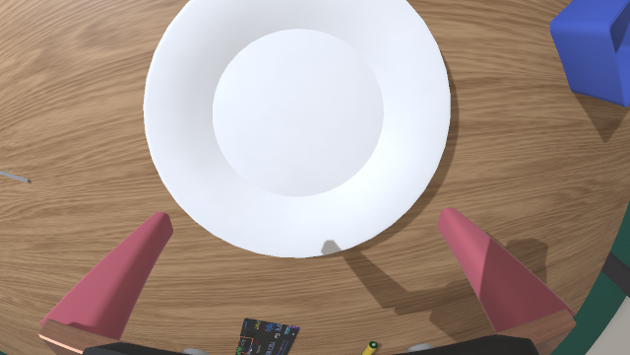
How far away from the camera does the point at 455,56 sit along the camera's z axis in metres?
0.170

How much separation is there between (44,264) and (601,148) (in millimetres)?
623

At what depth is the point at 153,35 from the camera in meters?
0.148

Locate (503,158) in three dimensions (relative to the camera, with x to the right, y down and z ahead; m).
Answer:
(0.154, -0.016, 0.204)

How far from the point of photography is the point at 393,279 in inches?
9.43

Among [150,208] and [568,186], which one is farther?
[568,186]

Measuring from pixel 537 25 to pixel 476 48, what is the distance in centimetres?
7.2

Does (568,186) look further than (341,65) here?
Yes

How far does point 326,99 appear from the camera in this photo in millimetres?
172

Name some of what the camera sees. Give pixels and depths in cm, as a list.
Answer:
- card (266, 338): 25.7 cm
- bin (595, 48): 12.8 cm
- plate (296, 119): 17.5 cm

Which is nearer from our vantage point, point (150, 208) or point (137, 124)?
point (137, 124)

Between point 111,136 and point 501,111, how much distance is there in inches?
11.31

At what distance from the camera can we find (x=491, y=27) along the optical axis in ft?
0.533

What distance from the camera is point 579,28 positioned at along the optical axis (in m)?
0.132

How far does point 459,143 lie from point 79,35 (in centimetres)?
28.4

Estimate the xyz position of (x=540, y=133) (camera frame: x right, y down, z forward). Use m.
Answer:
(0.196, -0.038, 0.198)

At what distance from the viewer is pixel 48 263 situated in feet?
0.676

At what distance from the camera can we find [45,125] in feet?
0.517
